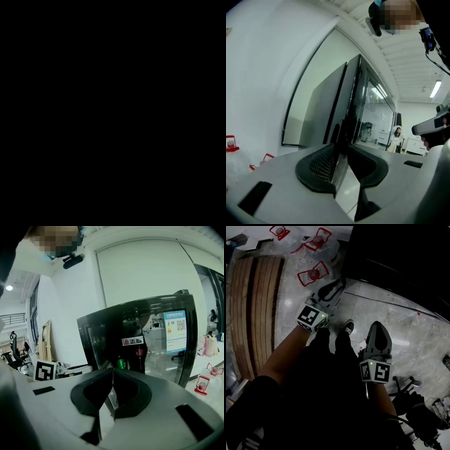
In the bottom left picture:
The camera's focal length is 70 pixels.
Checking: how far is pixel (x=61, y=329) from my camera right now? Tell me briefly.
From the viewpoint of this photo, pixel (x=61, y=329) is 1.098 m away.
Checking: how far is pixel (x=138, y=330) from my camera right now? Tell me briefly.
From the viewpoint of this photo, pixel (x=138, y=330) is 0.170 m away.
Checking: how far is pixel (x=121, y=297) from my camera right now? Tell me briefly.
From the viewpoint of this photo, pixel (x=121, y=297) is 0.811 m away.
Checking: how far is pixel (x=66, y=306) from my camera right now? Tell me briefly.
From the viewpoint of this photo, pixel (x=66, y=306) is 0.956 m away.
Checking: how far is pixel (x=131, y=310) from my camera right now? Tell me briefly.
From the viewpoint of this photo, pixel (x=131, y=310) is 0.163 m away.
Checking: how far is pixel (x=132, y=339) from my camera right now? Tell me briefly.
From the viewpoint of this photo, pixel (x=132, y=339) is 0.181 m away.
